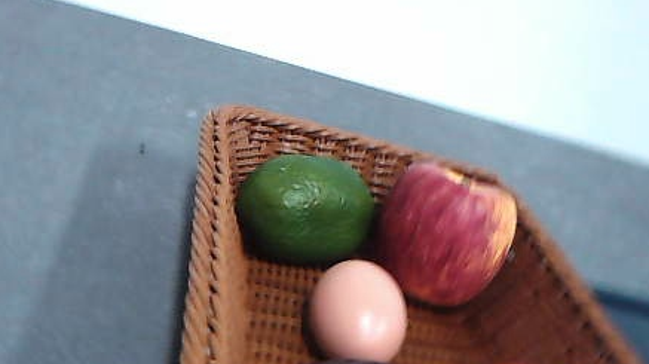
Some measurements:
> From the camera's view, which of right or left makes the statement 'the green fruit at (306, 205) lies to the ___ of the dark red apple-like fruit at (449, 223)' untrue?
right
> Someone meant to say 'the left one' of the dark red apple-like fruit at (449, 223) and the green fruit at (306, 205), as the camera sees them, but said 'the right one' by mistake. Which did they intend, the dark red apple-like fruit at (449, 223) or the green fruit at (306, 205)?
the green fruit
> Moving the basket at (538, 317) the greatest distance sideways to touch a side border, which border, right or left, would it touch?
left
> Which half of a mirrored copy of this photo contains the part of the basket at (538, 317), right or left?
left
> Treating the picture as a map oriented with north at the top, which is further south: the egg at (355, 302) or the dark red apple-like fruit at (449, 223)?
the egg
